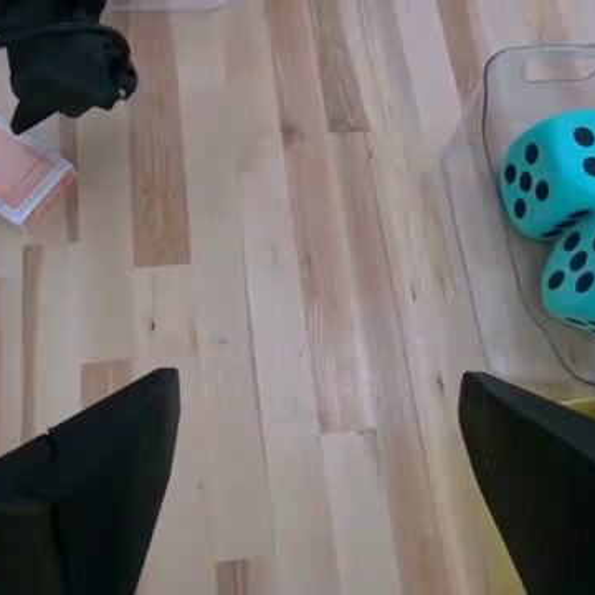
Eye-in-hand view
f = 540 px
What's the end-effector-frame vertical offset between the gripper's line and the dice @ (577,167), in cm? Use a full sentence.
Relative to where the jaws point in the wrist view, the dice @ (577,167) is 0.9 centimetres up.
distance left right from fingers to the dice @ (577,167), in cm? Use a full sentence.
In the left-right direction, the dice @ (577,167) is displaced from the claw by 21.8 centimetres to the right.
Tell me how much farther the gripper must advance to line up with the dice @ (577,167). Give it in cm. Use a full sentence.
The forward distance from the fingertips along the approach axis to the dice @ (577,167) is 31.6 centimetres.
